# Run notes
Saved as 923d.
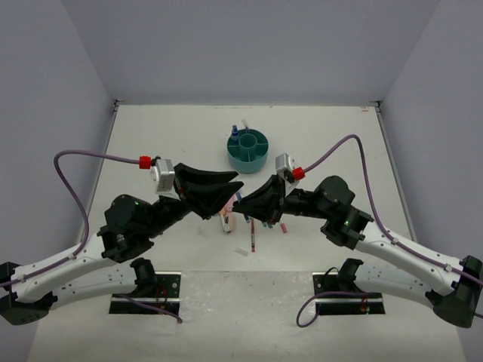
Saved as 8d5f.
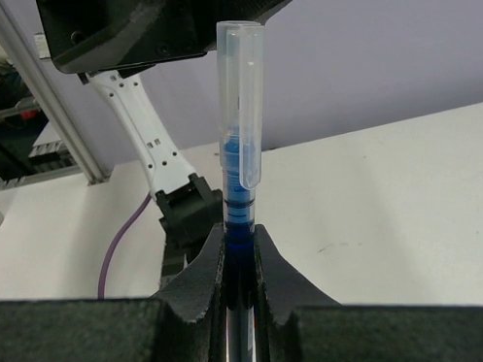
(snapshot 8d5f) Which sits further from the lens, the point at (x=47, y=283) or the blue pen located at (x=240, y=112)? The point at (x=47, y=283)
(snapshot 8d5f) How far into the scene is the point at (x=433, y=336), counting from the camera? 3.2 centimeters
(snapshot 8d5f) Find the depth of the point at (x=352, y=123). 77.4 centimeters
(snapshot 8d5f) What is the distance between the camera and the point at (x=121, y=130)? 76.4 centimeters
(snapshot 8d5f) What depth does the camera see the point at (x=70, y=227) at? 71.6 centimeters
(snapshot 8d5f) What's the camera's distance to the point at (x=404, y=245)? 52.0 centimeters
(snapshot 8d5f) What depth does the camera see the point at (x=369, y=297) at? 47.6 centimeters
